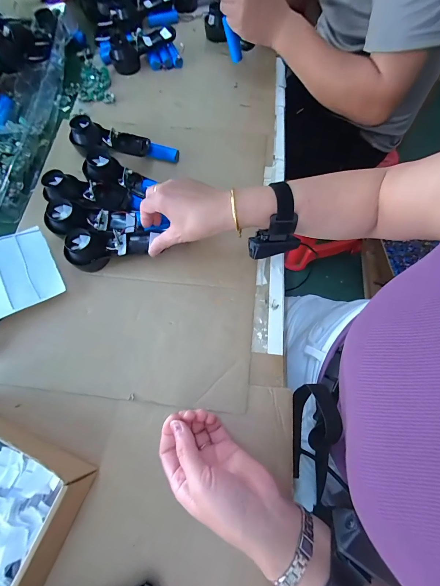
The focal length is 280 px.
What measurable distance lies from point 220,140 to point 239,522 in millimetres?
588

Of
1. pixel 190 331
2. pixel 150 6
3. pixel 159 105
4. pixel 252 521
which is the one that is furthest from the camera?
pixel 150 6

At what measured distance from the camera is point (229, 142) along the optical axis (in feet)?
1.81

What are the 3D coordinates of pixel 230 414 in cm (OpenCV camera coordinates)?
(1.3, 15.6, 36.0)

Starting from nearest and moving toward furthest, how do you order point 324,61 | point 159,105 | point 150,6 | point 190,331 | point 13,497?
1. point 13,497
2. point 190,331
3. point 324,61
4. point 159,105
5. point 150,6

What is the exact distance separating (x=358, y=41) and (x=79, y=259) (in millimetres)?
656

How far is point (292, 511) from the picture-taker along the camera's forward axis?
0.859ft

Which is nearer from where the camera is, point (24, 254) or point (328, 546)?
point (328, 546)

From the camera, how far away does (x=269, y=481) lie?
276mm

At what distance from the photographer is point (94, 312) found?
0.43m

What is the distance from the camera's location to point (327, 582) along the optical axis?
23.5 cm

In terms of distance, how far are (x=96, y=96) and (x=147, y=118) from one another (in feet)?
0.42

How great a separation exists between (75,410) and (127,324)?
0.13 meters

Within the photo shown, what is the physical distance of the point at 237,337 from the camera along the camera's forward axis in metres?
0.40

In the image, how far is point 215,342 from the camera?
1.312 feet

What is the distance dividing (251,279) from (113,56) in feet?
1.94

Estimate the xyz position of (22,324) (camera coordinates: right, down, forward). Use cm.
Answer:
(-29.4, 4.7, 41.7)

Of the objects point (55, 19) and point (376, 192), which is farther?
point (55, 19)

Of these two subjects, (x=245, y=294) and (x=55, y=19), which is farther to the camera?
(x=55, y=19)

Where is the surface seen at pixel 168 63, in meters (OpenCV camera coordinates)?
(-0.114, -0.511, 0.625)

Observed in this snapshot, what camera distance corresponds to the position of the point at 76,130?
495mm

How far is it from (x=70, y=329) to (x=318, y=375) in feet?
1.21

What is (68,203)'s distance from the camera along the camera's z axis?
1.440 ft
